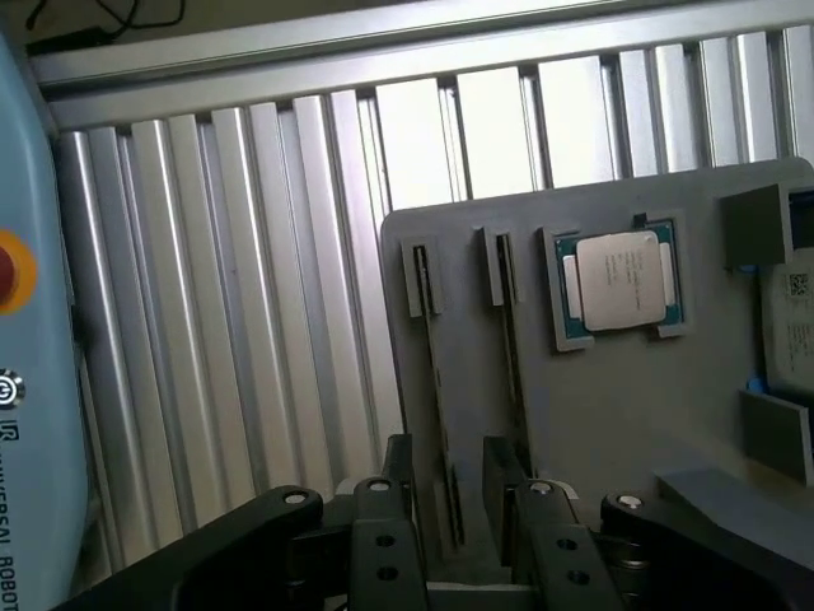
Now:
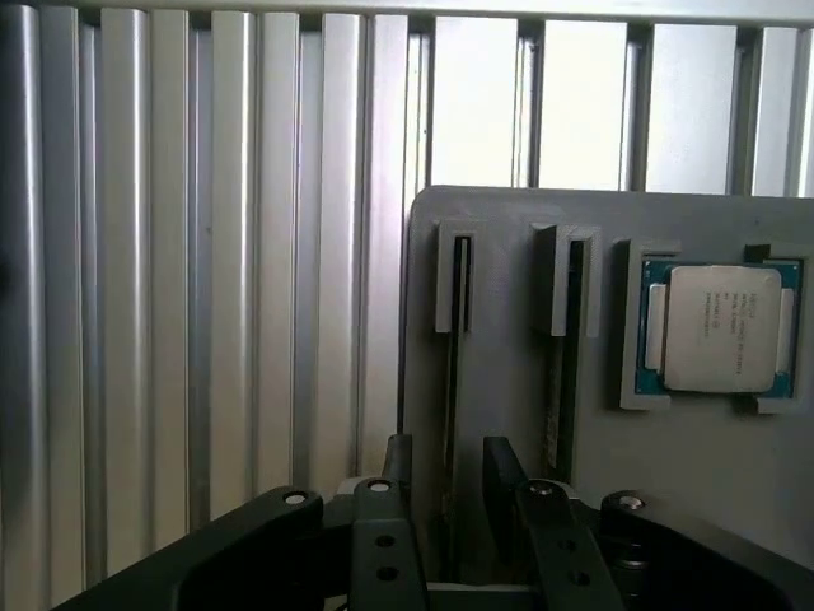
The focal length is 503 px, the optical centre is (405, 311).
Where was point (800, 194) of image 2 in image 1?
[670, 169]
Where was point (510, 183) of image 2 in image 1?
[451, 198]
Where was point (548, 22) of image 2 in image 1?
[459, 75]
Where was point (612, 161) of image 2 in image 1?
[525, 167]
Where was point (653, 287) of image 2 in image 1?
[565, 258]
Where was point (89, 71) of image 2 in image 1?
[128, 169]
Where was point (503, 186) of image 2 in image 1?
[442, 203]
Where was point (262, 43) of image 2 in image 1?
[251, 127]
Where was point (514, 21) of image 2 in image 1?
[433, 79]
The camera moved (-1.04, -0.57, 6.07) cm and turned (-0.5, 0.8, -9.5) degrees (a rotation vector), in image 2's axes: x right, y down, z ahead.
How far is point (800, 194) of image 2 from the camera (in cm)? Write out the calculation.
Match in image 1: (670, 169)
Lens distortion: small
Without the rotation = (670, 169) rotated by (0.5, -0.8, 9.5) degrees = (682, 210)
Parallax in x = 682 - 800 = -118 px
Pixels from centre = 682 - 405 = 277 px
Depth = (focal length * move right - pixels from centre * move ahead) / parallax = (503 * (-1.04) - 277 * 6.07) / (-118) = (-523.12 - 1681.39) / (-118) = -2204.51 / (-118) = 18.7 cm
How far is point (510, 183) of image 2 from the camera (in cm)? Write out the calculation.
Match in image 1: (451, 198)
Lens distortion: small
Without the rotation = (451, 198) rotated by (0.5, -0.8, 9.5) degrees = (462, 202)
Parallax in x = 462 - 510 = -48 px
Pixels from centre = 462 - 405 = 57 px
Depth = (focal length * move right - pixels from centre * move ahead) / parallax = (503 * (-1.04) - 57 * 6.07) / (-48) = (-523.12 - 345.99) / (-48) = -869.11 / (-48) = 18.1 cm
